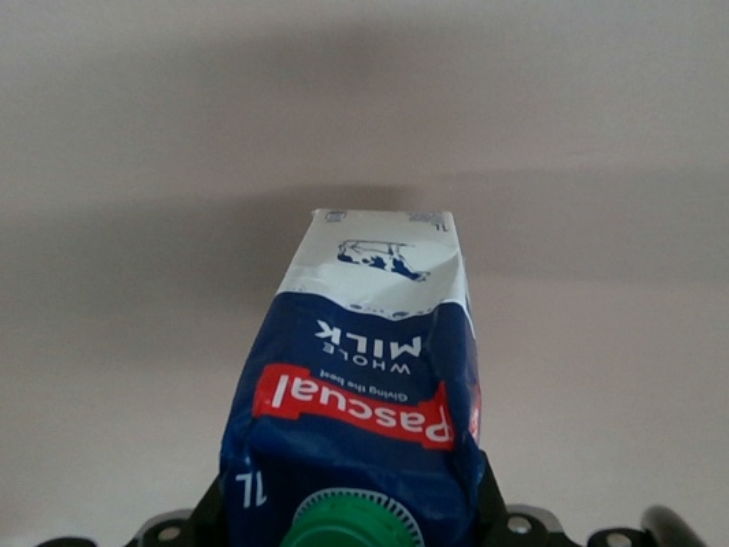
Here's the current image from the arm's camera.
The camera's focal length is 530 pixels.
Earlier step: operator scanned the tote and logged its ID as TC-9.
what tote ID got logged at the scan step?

TC-9

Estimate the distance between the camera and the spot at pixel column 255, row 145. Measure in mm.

365 mm

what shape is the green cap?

It's round, with a ridged edge.

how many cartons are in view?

just one

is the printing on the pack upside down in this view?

yes, it's upside down

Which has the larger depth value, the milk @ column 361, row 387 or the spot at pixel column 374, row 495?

The milk @ column 361, row 387

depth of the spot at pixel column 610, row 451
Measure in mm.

454 mm

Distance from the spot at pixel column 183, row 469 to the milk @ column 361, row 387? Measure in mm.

470 mm

